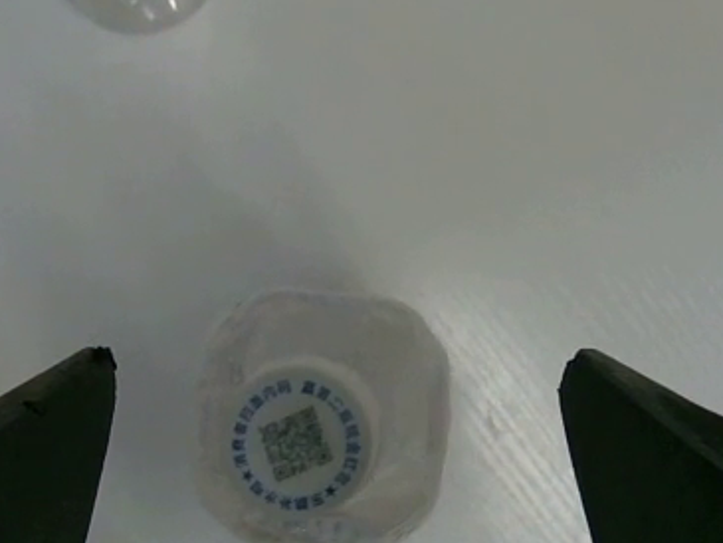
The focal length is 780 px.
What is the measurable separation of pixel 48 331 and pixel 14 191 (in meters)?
0.067

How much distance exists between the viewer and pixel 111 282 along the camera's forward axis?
0.347 metres

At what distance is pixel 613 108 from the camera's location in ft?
1.142

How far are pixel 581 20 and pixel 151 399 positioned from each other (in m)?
0.257

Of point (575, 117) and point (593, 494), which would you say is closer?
point (593, 494)

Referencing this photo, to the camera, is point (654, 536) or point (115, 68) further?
point (115, 68)

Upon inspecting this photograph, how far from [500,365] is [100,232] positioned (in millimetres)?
187

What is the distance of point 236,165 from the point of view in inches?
13.83

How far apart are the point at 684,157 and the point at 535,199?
2.70 inches

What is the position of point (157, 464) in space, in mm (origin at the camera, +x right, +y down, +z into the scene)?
(-88, 83, 337)

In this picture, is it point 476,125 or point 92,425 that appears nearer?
point 92,425

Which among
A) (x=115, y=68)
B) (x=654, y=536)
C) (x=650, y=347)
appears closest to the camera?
(x=654, y=536)

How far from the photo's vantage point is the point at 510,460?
332 millimetres

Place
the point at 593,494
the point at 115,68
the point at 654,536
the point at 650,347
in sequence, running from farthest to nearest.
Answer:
1. the point at 115,68
2. the point at 650,347
3. the point at 593,494
4. the point at 654,536

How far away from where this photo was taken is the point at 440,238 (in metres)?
0.344

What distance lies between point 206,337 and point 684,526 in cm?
26.7

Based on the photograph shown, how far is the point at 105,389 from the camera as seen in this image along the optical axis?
14.5 centimetres

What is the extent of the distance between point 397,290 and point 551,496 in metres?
0.108

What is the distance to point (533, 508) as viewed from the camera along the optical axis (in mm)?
329

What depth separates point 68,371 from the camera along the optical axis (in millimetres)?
131

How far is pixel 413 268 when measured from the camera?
1.125 feet

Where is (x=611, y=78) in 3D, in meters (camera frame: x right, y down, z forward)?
(0.112, -0.087, 0.350)

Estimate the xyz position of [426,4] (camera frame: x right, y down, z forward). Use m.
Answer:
(0.030, -0.123, 0.357)
